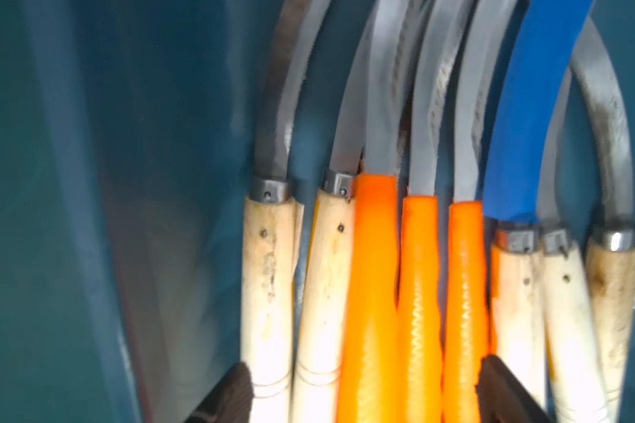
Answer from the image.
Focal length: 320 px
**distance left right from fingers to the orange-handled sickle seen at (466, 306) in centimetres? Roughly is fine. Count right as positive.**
5

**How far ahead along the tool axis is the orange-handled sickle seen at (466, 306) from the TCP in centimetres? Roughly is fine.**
5

